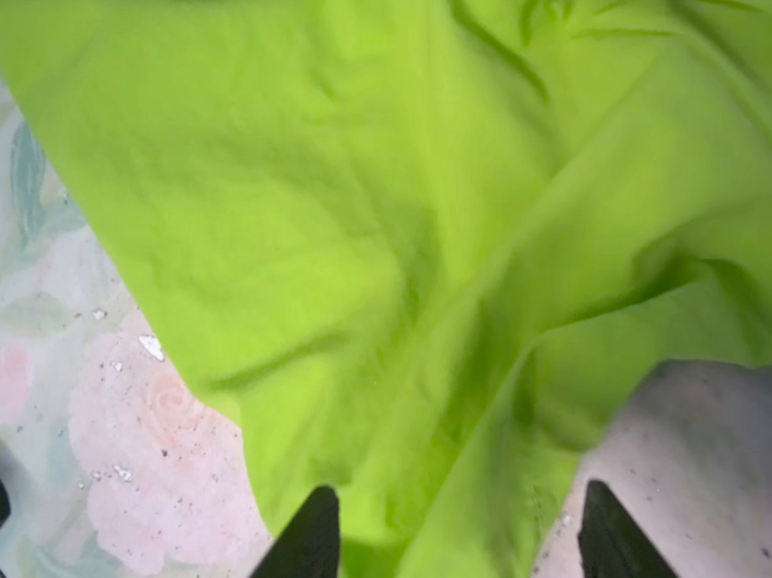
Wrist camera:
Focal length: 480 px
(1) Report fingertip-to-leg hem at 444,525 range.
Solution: ~0.058 metres
